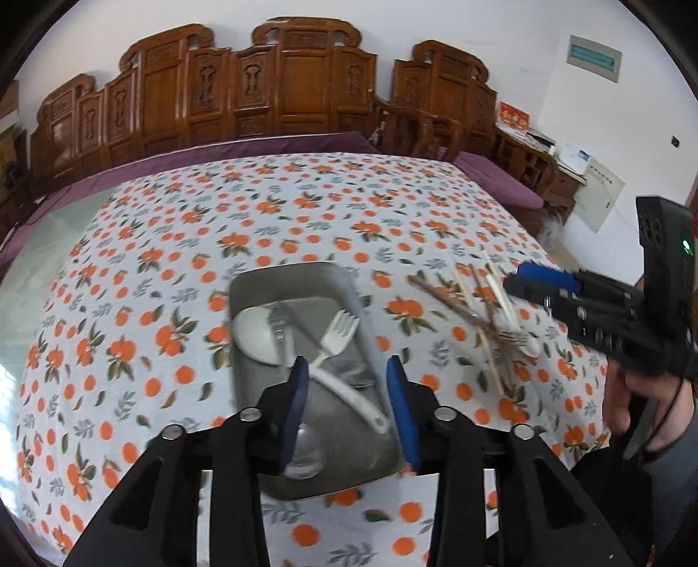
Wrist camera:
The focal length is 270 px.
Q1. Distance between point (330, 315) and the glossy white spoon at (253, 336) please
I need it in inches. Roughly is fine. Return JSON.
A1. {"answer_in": 4}

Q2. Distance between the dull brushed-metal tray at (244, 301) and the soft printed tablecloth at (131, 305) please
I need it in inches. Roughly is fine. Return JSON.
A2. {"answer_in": 7}

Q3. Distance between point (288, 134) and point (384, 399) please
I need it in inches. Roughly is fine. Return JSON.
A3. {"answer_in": 49}

